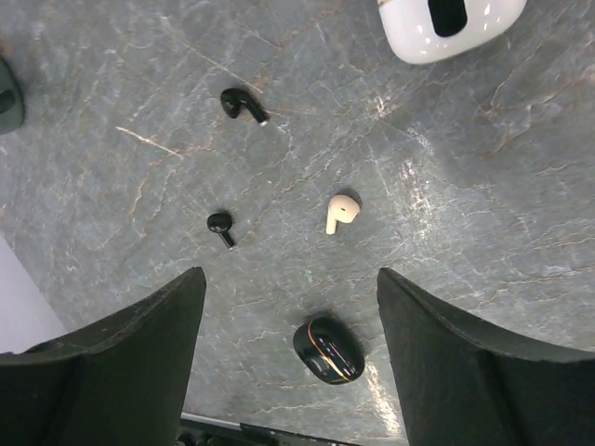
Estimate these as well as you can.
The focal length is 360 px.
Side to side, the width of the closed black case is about 41 mm.
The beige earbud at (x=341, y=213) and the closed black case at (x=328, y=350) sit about 105 mm from each other.
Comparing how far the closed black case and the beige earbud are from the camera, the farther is the closed black case.
